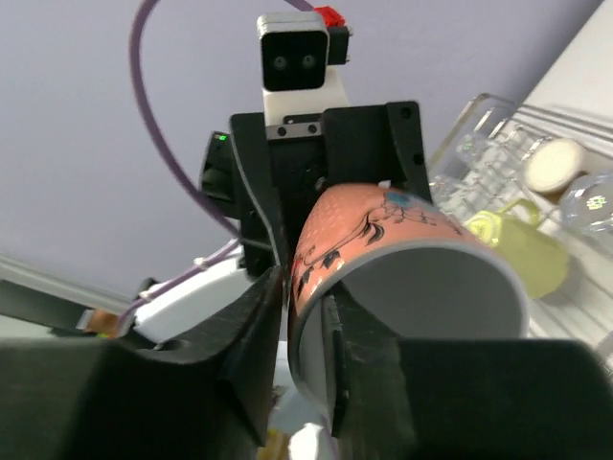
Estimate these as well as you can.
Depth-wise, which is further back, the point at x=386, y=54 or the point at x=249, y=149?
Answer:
point at x=386, y=54
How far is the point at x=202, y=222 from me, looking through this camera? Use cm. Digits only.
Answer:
73.7
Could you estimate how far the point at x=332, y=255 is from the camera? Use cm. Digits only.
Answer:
11.9
